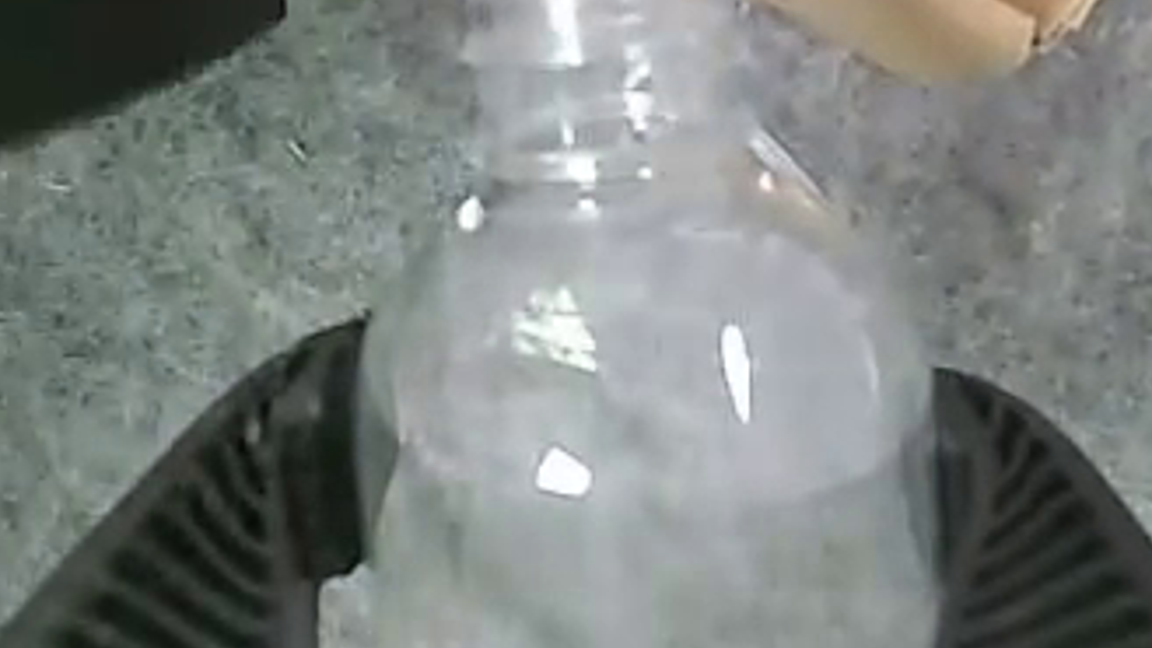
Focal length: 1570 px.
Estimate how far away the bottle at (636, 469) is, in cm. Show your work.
Real size ≈ 4.3 cm
Edge pixels: (365, 469), (929, 469)
Size in the image = 929 - 365 = 564 px
Distance from the camera = focal length × real size / size in the image = 1570 × 4.3 / 564 = 12.0 cm
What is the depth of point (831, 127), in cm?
22.2
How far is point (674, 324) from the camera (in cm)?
11.6
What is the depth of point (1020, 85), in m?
0.225
